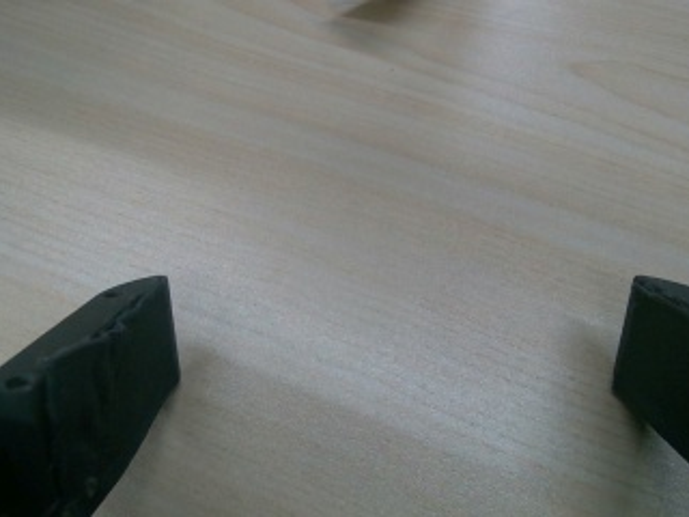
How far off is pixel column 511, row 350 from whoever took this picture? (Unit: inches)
4.0 inches
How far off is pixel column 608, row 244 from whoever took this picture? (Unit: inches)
4.5 inches
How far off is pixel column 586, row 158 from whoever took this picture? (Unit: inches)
4.9 inches
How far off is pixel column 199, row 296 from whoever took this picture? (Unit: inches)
4.3 inches
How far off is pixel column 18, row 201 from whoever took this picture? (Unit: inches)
4.8 inches
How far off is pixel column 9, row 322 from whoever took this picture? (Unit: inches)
4.2 inches
